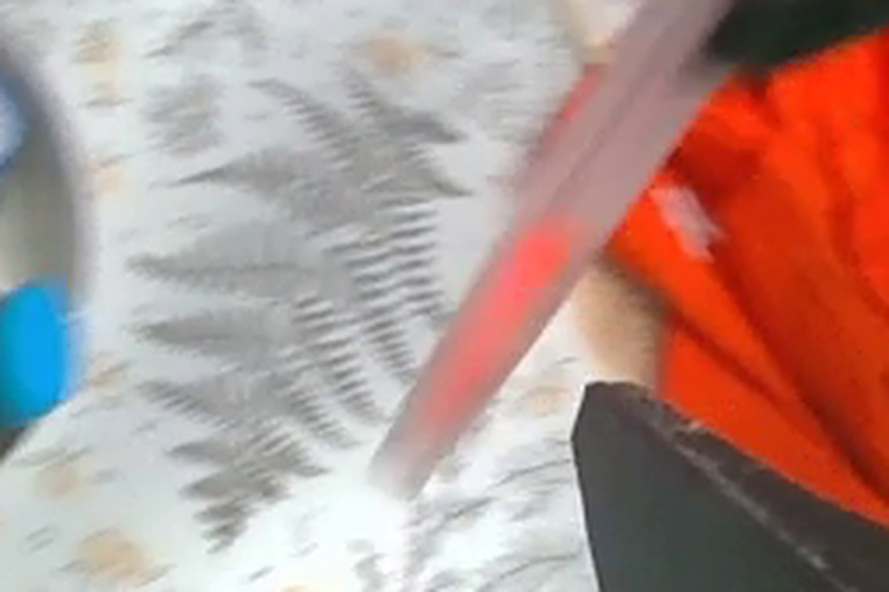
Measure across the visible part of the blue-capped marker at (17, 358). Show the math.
Real span ≈ 2.8 cm
Edges: (17, 288), (17, 429)
Span in pixels = 429 - 288 = 141 px
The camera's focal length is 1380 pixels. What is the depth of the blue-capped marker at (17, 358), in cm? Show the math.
Depth = focal length · real span / span in pixels = 1380 · 2.8 / 141 = 27.4 cm
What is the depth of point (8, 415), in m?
0.273
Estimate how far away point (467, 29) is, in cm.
46.6
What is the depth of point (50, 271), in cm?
32.5
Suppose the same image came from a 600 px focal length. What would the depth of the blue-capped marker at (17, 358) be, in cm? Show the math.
Depth = focal length · real span / span in pixels = 600 · 2.8 / 141 = 11.9 cm
